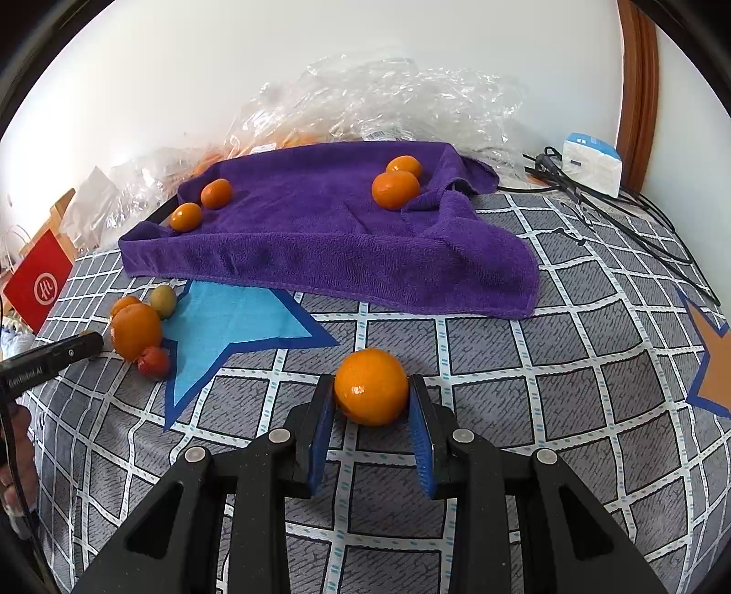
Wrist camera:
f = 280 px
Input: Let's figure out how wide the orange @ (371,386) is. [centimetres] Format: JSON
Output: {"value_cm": 2.8}
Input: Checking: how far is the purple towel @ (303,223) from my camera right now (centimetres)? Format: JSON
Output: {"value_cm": 22.2}
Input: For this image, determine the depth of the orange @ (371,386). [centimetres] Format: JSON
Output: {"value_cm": 10.1}
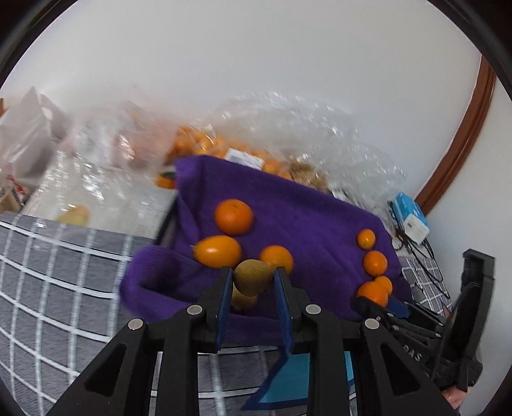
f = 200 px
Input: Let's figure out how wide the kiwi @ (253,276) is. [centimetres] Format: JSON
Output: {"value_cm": 2.3}
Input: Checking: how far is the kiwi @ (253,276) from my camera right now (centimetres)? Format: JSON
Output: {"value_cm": 11.4}
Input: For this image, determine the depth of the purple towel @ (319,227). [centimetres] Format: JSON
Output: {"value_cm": 28.0}
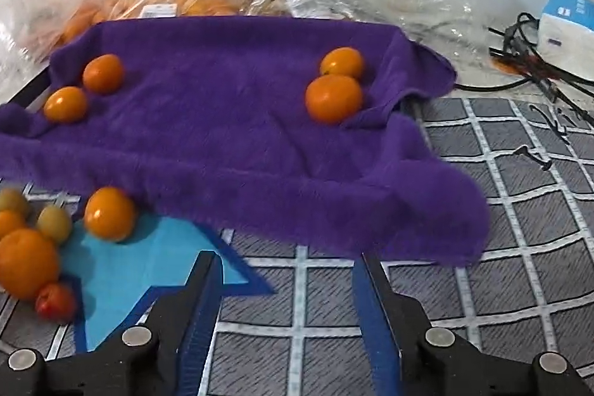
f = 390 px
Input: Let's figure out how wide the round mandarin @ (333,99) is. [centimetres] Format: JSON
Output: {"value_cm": 4.0}
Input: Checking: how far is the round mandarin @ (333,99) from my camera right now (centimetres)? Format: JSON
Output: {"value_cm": 26.0}
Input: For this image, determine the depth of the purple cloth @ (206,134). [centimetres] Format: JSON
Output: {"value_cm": 27.6}
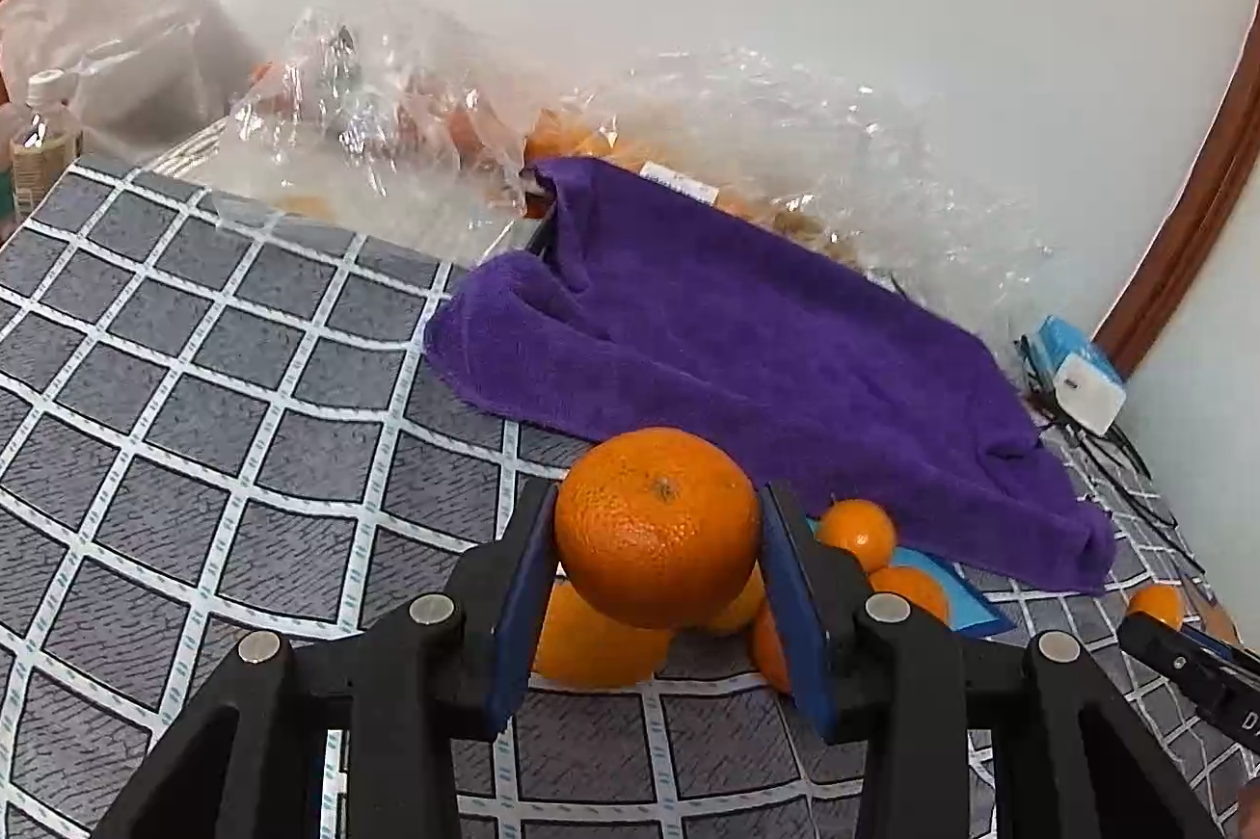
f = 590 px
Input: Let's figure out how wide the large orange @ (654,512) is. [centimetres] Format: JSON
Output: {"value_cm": 3.7}
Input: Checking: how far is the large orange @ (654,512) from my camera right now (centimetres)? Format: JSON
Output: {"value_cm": 9.9}
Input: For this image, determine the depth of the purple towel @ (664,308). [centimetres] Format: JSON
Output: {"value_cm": 31.4}
